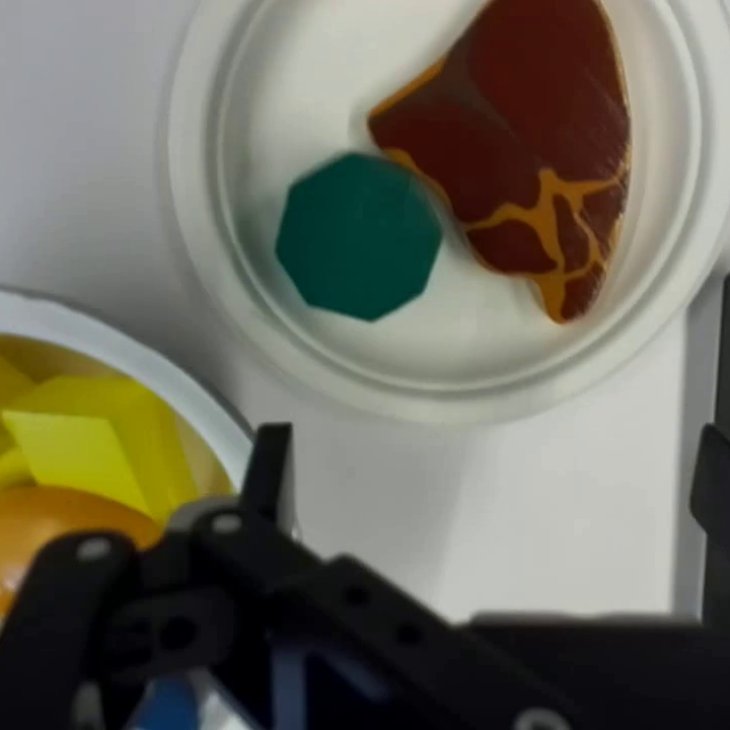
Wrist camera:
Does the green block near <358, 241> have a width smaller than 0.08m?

Yes.

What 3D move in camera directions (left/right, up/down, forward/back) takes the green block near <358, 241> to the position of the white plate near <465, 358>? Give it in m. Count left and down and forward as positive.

(-0.03, 0.03, 0.03)

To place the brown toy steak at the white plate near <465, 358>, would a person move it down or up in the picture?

down

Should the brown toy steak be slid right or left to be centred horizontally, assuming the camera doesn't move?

left

